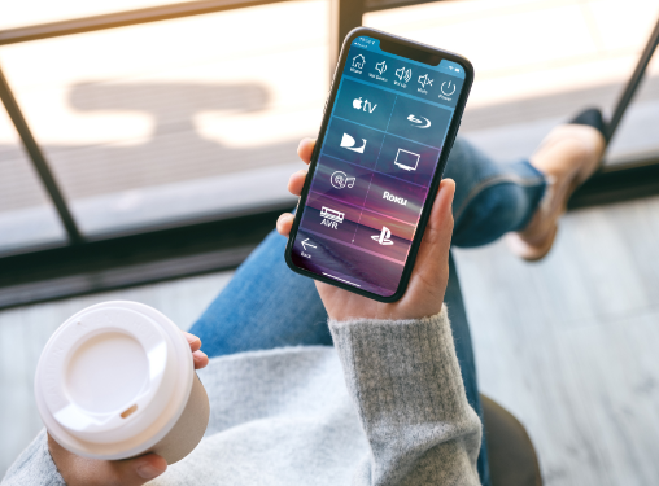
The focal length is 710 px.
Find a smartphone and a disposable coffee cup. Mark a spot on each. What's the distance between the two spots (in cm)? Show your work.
Smartphone: pixel (376, 162), depth ≈ 42.1 cm
Disposable coffee cup: pixel (121, 385), depth ≈ 32.9 cm
Offset across the image ≈ 16.8 cm
Depth offset = 42.1 - 32.9 = 9.2 cm
Distance = √(offset across the image² + depth offset²) = √(16.8² + 9.2²) = 19.2 cm
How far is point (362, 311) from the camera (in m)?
0.431
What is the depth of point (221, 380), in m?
0.476
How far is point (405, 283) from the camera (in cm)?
42.4
